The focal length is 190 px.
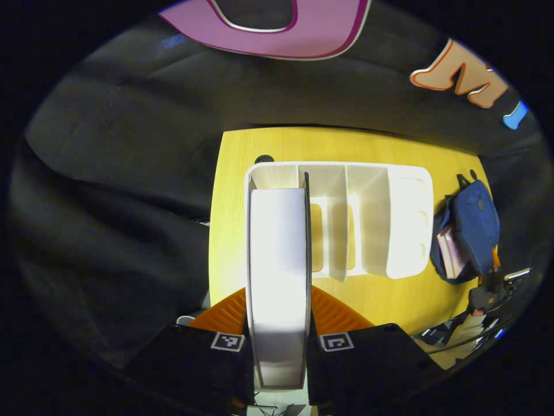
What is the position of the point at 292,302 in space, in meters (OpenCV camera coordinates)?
(0.009, 0.064, 0.097)

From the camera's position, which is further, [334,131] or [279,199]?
[334,131]

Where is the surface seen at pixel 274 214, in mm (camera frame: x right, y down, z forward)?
(-2, 4, 114)

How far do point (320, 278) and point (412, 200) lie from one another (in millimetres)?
300

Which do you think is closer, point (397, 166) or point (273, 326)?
point (273, 326)

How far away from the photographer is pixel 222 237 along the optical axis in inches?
17.57

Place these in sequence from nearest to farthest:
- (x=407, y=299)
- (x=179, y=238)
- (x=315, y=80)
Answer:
1. (x=315, y=80)
2. (x=407, y=299)
3. (x=179, y=238)

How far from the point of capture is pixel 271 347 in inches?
3.41

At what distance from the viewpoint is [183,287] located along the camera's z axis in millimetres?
757

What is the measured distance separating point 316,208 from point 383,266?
0.226 m

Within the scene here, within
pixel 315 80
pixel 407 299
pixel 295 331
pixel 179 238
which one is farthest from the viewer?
pixel 179 238

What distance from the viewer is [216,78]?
0.233 metres

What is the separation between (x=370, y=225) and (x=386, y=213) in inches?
3.39

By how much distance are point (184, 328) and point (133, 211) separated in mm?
631

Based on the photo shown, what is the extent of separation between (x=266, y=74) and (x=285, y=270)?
0.325 m

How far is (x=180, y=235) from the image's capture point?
0.712 m

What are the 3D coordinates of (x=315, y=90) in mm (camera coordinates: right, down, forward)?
(70, -252, 277)

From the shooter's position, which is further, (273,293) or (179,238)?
(179,238)

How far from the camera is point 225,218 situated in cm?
45.3

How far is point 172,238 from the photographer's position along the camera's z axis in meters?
0.675

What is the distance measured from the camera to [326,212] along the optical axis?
448 mm

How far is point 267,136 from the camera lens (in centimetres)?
49.1

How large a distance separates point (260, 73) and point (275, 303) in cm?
34.9
